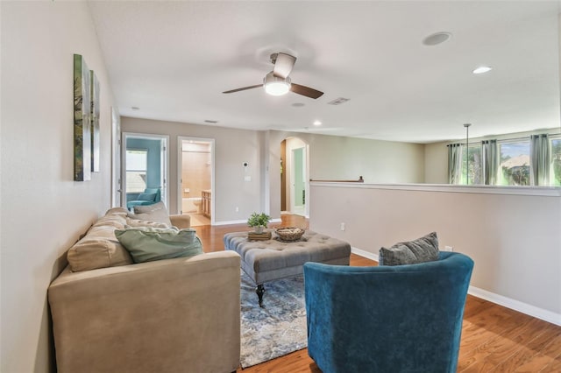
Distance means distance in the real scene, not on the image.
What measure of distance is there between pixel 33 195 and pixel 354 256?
3722mm

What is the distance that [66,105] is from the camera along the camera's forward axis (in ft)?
4.42

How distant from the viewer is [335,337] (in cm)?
133

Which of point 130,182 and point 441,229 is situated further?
point 130,182

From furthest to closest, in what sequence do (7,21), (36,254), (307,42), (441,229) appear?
1. (441,229)
2. (307,42)
3. (36,254)
4. (7,21)

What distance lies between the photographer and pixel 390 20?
2.06 metres

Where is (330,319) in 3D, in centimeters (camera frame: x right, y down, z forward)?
(26, 69, 133)

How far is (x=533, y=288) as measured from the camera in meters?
2.28

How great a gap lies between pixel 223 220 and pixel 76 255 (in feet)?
17.5

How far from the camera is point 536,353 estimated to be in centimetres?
179

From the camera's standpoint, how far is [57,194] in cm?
121

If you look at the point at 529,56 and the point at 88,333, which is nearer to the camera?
the point at 88,333

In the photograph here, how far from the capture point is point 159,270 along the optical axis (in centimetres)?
132

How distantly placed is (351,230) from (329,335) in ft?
9.67

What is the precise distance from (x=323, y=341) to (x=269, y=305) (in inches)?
42.4

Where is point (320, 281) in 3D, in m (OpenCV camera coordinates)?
(0.21, 0.50, 1.36)

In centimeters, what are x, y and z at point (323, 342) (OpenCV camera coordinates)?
(24, 87, 142)

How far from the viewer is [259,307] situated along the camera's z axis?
235cm

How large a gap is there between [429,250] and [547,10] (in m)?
2.14

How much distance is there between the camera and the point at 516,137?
7.12 metres

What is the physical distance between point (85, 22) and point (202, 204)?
263 inches

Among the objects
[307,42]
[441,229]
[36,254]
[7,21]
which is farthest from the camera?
[441,229]

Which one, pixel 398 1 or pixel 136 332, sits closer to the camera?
pixel 136 332
